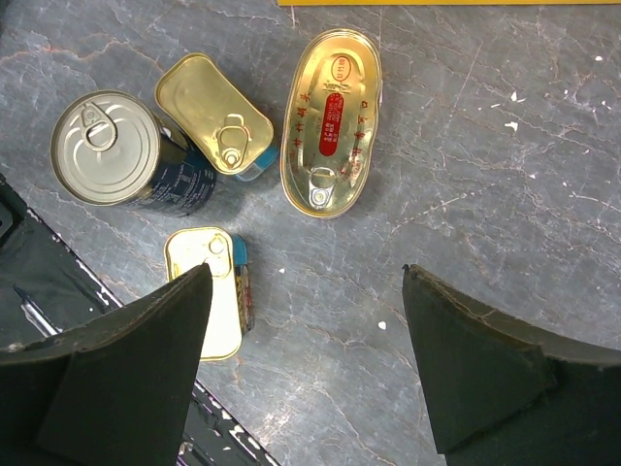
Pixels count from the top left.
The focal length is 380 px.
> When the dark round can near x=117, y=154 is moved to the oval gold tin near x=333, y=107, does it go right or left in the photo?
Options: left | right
right
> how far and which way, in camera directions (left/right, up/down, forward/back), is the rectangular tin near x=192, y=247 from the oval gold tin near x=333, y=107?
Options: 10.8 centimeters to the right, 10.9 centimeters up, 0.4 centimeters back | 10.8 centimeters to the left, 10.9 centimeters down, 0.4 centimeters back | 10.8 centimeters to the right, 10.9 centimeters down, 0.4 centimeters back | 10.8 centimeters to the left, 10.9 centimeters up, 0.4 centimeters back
10.8 centimeters to the left, 10.9 centimeters down, 0.4 centimeters back
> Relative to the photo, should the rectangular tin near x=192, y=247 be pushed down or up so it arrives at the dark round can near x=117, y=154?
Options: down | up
up
